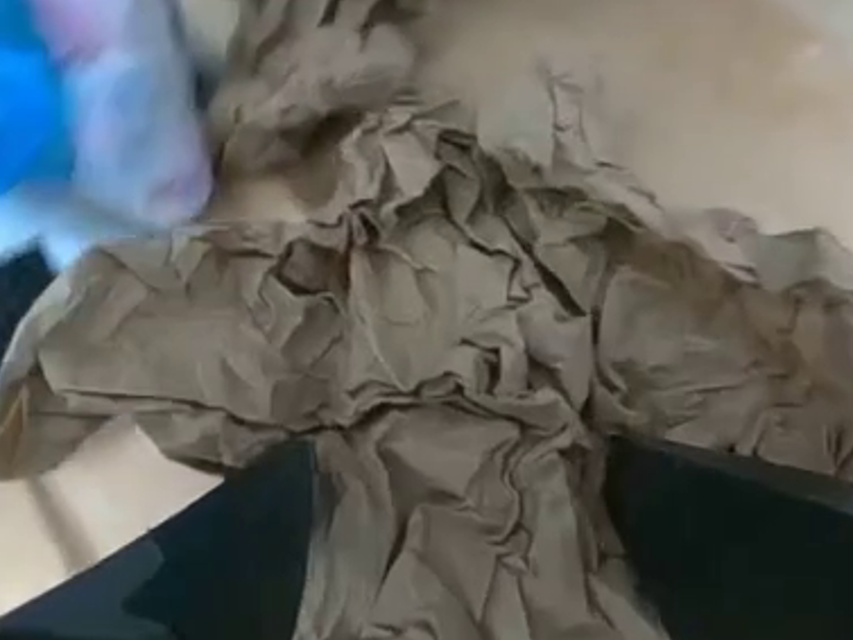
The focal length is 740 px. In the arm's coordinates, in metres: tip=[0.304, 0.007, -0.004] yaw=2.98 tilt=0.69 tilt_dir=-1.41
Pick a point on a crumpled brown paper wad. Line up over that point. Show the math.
Crumpled brown paper wad: pixel (444, 369)
Going straight down, the gripper lands at: (463, 463)
Gap right in the picture ≈ -0.002 m
Gap up in the picture ≈ 0.013 m
Picture right, in the arm's axes = (cos(yaw), sin(yaw)) = (cos(2.98), sin(2.98)) = (-0.987, 0.161)
Picture up, in the arm's axes = (-sin(yaw), cos(yaw)) = (-0.161, -0.987)
Move = gap right · picture right + gap up · picture up = -0.002 · (-0.987, 0.161) + 0.013 · (-0.161, -0.987) = (0.000, -0.013) m
New position = tip + move = (0.304, 0.007) + (0.000, -0.013) = (0.304, -0.006) m
Length of the move = √(0.000² + (-0.013)²) = 0.013 m
Lined up before moving (within 0.02 m)? 0.013 < 0.02, so yes
